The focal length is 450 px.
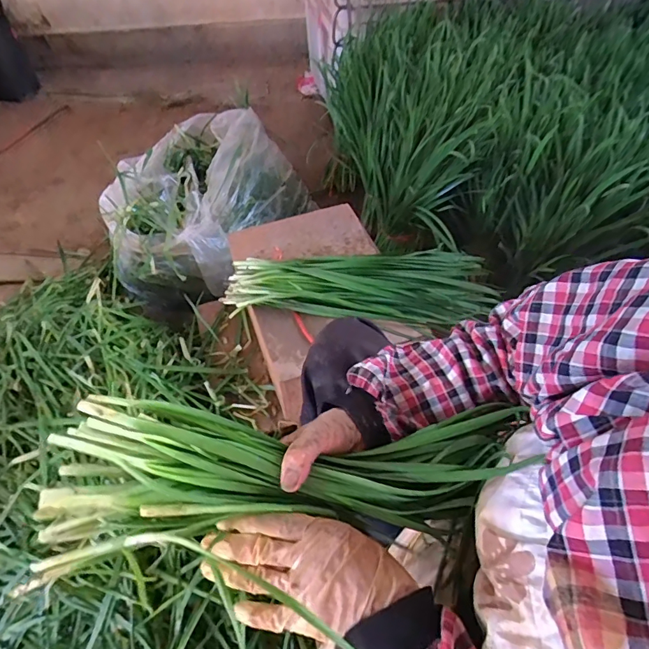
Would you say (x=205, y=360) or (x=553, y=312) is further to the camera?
(x=205, y=360)

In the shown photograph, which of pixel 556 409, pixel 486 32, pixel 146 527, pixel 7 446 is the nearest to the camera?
pixel 556 409

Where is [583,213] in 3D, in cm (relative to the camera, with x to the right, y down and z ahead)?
(42.5, -18.2, 73.7)

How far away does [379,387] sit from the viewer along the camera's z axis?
0.408 meters

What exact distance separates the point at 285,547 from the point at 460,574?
14.9 centimetres

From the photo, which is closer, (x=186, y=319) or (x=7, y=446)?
(x=7, y=446)

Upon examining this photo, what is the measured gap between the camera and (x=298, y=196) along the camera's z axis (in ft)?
3.884

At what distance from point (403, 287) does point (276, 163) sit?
60.9cm

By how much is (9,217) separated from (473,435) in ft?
4.767

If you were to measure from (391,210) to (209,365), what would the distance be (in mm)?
560

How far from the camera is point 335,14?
120.1cm

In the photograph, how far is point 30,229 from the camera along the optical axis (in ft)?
4.148

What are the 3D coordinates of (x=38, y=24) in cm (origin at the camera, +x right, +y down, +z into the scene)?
(-107.7, -113.0, 168.8)

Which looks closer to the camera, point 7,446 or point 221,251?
point 7,446

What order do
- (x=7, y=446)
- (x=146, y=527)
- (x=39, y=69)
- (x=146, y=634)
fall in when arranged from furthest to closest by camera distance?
1. (x=39, y=69)
2. (x=7, y=446)
3. (x=146, y=634)
4. (x=146, y=527)

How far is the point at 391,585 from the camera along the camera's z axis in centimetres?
31.2

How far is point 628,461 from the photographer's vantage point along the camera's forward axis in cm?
20.8

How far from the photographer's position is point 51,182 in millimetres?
1393

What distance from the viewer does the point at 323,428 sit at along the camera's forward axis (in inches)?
14.78

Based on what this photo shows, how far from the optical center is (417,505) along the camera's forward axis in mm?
354

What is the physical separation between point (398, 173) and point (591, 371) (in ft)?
2.782

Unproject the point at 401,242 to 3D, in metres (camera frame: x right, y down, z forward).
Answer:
(0.185, -0.197, 1.077)
